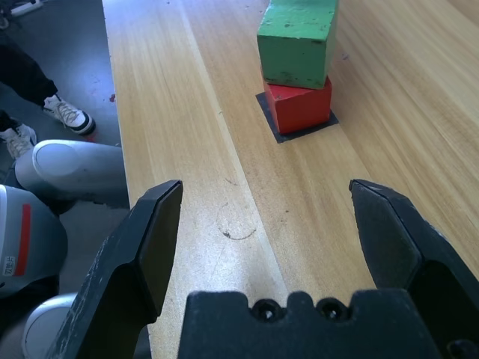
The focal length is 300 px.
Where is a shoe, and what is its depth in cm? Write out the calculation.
Location: (75, 119)
Edge pixels: (46, 99), (92, 131)
Span in the image = √((92 - 46)² + (131 - 99)²) = 56 px
Real span ≈ 25.6 cm
Distance from the camera = focal length · real span / span in the image = 300 · 25.6 / 56 = 137.1 cm
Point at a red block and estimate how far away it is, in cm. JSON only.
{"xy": [298, 108], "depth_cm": 21.1}
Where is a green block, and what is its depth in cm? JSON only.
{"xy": [296, 33], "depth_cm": 16.6}
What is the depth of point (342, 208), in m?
0.197
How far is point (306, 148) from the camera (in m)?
0.223
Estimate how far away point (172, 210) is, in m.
0.111
